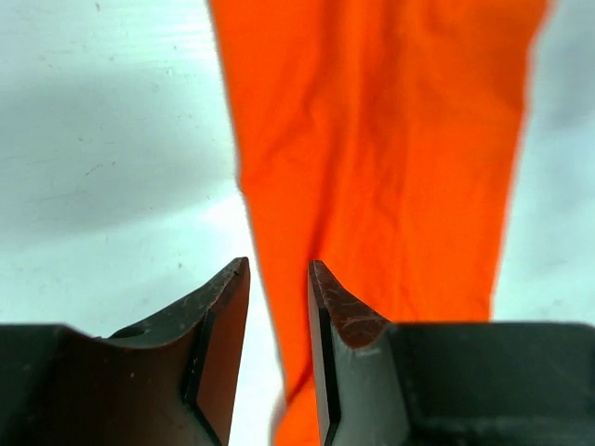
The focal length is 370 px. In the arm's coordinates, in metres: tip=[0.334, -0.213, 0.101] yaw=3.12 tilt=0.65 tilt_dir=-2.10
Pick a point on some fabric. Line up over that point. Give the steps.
Fabric: pixel (376, 111)
Spot straight below the gripper: (236, 214)
Gap right in the image ≈ 0.085 m
Gap up in the image ≈ 0.060 m
Image right, in the arm's axes = (cos(yaw), sin(yaw)) = (cos(3.12), sin(3.12)) = (-1.000, 0.022)
Image up, in the arm's axes = (-sin(yaw), cos(yaw)) = (-0.022, -1.000)
Move = gap right × image right + gap up × image up = 0.085 × (-1.000, 0.022) + 0.060 × (-0.022, -1.000) = (-0.086, -0.058) m
Goal = tip + move = (0.334, -0.213) + (-0.086, -0.058) = (0.248, -0.271) m
Length of the move = √((-0.086)² + (-0.058)²) = 0.104 m
Lined up already (within 0.02 m)? 0.104 ≥ 0.02, so no
